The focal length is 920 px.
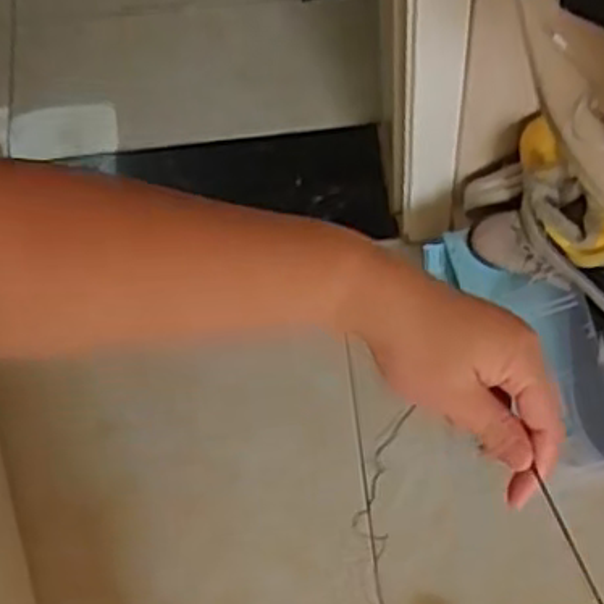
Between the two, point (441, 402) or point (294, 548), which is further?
point (294, 548)

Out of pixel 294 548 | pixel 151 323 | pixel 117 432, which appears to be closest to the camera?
pixel 151 323

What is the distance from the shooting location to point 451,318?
408 mm

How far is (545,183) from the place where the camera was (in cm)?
122.9

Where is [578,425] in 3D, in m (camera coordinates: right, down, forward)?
(0.391, 0.173, 1.263)

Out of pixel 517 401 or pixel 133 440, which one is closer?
pixel 517 401

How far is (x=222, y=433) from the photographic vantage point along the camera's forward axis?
1.362 m

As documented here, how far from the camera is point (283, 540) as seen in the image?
1314 millimetres

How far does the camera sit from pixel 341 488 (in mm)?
1286

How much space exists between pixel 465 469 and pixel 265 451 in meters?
0.328

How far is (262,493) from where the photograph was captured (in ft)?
4.379

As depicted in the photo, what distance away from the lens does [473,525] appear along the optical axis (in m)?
1.394

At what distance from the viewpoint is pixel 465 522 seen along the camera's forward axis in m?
1.400

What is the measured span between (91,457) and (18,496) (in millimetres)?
149

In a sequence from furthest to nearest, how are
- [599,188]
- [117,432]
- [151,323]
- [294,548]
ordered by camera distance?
[117,432]
[294,548]
[599,188]
[151,323]

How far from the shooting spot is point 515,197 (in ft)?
4.433

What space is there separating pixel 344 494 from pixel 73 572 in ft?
1.477

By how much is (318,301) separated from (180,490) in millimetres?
1037

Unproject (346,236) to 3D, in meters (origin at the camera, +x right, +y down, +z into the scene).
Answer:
(0.020, -0.028, 0.413)

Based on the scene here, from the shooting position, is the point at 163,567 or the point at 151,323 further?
the point at 163,567

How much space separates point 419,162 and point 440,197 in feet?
0.237

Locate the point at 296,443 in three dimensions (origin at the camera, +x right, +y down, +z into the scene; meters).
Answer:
(-0.009, 0.204, 1.319)

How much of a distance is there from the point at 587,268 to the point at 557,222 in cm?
8.1
